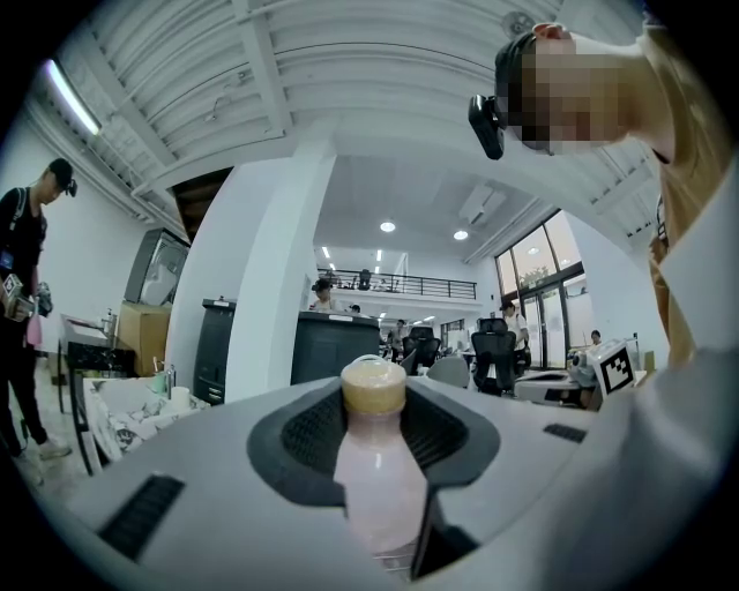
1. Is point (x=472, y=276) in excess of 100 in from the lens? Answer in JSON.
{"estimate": true}
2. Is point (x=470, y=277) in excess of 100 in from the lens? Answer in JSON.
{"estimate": true}
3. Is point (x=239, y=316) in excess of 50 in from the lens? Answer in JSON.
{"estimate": false}
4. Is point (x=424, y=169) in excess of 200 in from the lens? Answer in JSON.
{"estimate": false}
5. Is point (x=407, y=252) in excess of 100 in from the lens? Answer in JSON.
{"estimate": true}
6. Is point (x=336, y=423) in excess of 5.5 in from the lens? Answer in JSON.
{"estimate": false}
